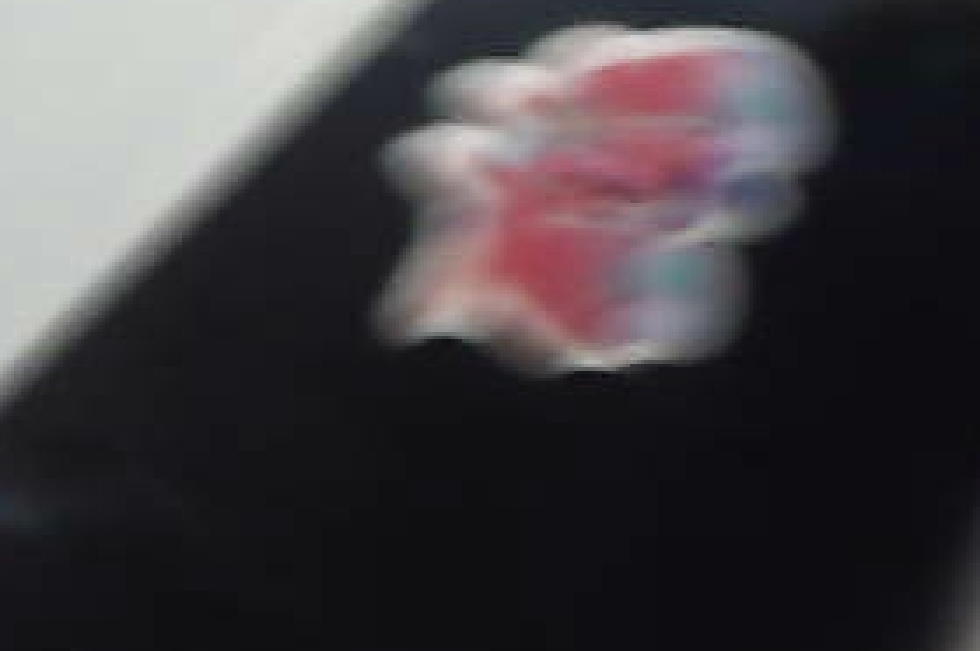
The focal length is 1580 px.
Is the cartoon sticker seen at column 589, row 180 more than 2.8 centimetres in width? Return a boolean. true
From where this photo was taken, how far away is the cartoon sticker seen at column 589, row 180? 15.7 centimetres
